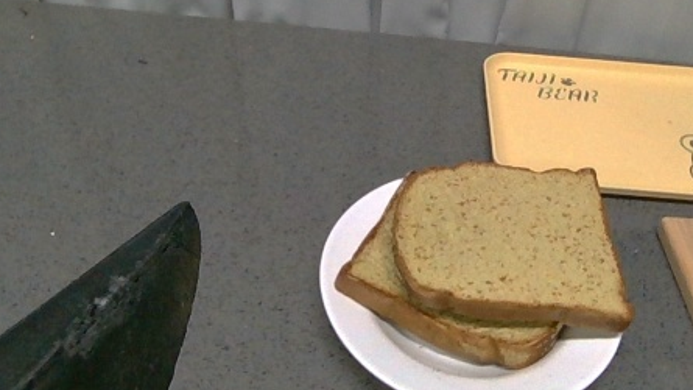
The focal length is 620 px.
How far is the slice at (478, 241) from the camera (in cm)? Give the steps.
Real size ≈ 14.2 cm
Endpoints: (394, 237), (615, 250)
Size in the image = sqrt((615 - 394)^2 + (250 - 237)^2) = 221 px
Depth = focal length * real size / size in the image = 620 * 14.2 / 221 = 39.8 cm
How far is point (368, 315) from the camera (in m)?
0.389
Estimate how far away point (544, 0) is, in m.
0.721
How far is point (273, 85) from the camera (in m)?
0.660
